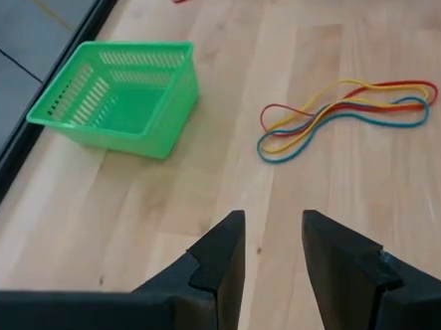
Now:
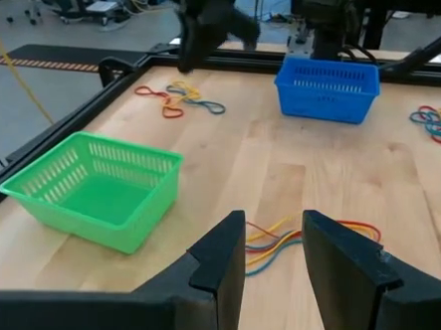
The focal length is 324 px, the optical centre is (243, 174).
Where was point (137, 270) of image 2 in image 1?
[174, 173]
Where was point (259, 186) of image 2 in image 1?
[288, 60]
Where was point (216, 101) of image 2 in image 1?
out of view
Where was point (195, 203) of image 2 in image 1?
[220, 94]
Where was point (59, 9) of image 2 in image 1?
out of view
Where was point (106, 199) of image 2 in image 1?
[132, 108]
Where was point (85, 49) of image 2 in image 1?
out of view
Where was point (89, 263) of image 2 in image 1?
[129, 174]
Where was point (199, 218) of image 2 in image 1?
[227, 109]
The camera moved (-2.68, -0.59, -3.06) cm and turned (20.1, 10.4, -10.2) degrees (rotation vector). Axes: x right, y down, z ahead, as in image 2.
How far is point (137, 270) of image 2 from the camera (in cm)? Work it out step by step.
Match in image 1: (174, 173)
Lens distortion: small
Corrected for the turn = (174, 173) rotated by (-20.1, -10.4, 10.2) degrees = (93, 275)
Disparity in x = 93 - 137 = -44 px
Pixels from centre = 93 - 243 = -150 px
Depth = (focal length * move right - pixels from centre * move ahead) / disparity = (324 * (-2.68) - (-150) * (-3.06)) / (-44) = (-868.32 - 459) / (-44) = -1327.32 / (-44) = 30.2 cm
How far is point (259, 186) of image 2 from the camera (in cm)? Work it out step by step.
Match in image 1: (288, 60)
Lens distortion: small
Corrected for the turn = (288, 60) rotated by (-20.1, -10.4, 10.2) degrees = (236, 182)
Disparity in x = 236 - 259 = -23 px
Pixels from centre = 236 - 243 = -7 px
Depth = (focal length * move right - pixels from centre * move ahead) / disparity = (324 * (-2.68) - (-7) * (-3.06)) / (-23) = (-868.32 - 21.42) / (-23) = -889.74 / (-23) = 38.7 cm
